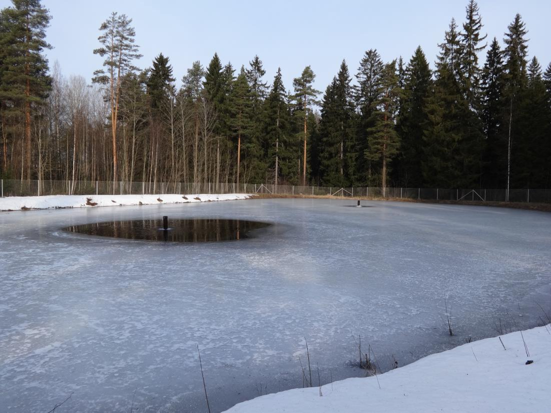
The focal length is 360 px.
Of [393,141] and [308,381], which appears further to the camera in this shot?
[393,141]

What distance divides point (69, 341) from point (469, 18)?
206 ft

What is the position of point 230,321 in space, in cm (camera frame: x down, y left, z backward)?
(164, 63, -520)

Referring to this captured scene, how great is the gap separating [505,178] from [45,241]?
52580 mm

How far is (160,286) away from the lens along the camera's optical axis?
7025mm

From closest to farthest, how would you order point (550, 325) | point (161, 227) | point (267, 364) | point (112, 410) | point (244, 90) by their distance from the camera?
point (112, 410)
point (267, 364)
point (550, 325)
point (161, 227)
point (244, 90)

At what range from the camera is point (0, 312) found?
547 cm

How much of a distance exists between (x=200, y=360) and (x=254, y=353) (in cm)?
62

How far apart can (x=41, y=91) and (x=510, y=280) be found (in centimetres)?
3855

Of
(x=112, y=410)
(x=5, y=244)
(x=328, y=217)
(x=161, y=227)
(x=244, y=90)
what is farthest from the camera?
(x=244, y=90)

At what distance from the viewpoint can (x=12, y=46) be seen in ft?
103

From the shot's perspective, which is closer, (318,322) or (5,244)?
(318,322)

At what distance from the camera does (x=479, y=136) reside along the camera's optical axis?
158ft

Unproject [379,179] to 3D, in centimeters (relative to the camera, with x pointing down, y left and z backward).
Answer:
(-454, -1720, -6058)

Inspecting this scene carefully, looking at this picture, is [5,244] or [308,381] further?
[5,244]

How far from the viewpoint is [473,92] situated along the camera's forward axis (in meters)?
52.1

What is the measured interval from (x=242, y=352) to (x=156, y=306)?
7.24 feet

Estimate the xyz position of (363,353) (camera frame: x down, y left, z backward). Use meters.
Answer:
(1.73, -1.03, -4.27)

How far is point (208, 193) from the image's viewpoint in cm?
4879

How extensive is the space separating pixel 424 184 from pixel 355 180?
12.2 m

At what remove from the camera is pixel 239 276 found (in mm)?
7833

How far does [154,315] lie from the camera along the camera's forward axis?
5.43 metres

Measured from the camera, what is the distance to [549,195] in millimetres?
34421
